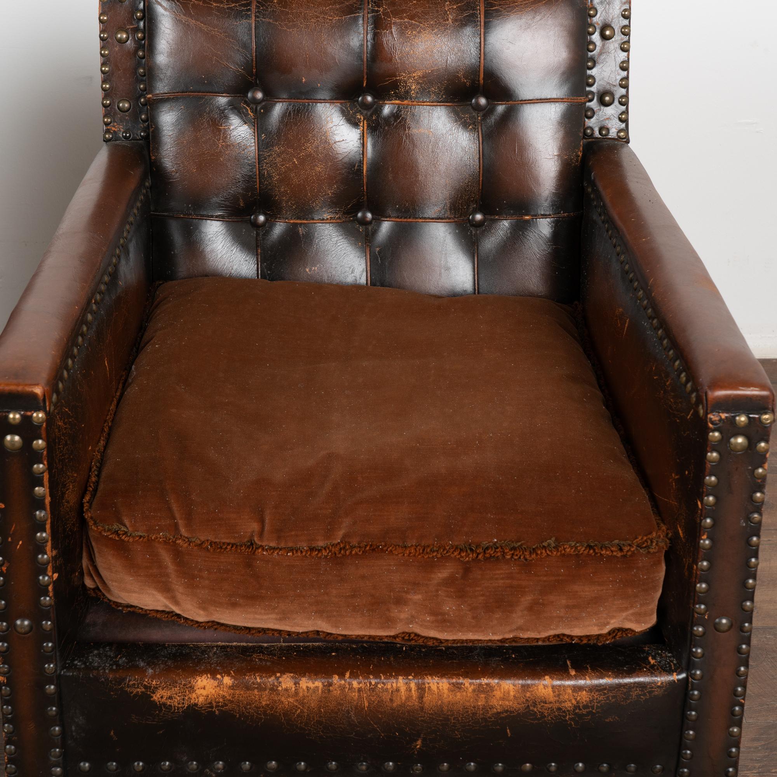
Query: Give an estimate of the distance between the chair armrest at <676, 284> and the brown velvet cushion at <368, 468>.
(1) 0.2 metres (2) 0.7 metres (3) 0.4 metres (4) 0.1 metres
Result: (3) 0.4 metres
